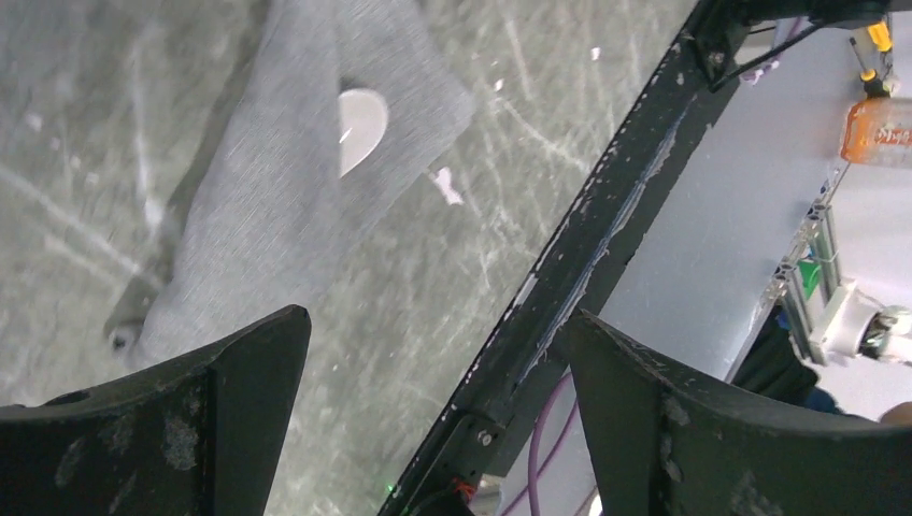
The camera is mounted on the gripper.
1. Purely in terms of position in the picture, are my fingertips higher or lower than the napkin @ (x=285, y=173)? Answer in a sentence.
The fingertips are lower in the picture.
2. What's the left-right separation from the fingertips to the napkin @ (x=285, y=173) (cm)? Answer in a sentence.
The lateral shift required before the jaws line up with the napkin @ (x=285, y=173) is 8.2 centimeters left.
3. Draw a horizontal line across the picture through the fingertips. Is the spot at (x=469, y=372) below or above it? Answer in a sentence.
The spot at (x=469, y=372) appears below the fingertips in the picture.
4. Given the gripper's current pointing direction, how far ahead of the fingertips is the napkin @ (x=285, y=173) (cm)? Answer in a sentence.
The approach-axis offset between the TCP and the napkin @ (x=285, y=173) is 10.4 centimeters.
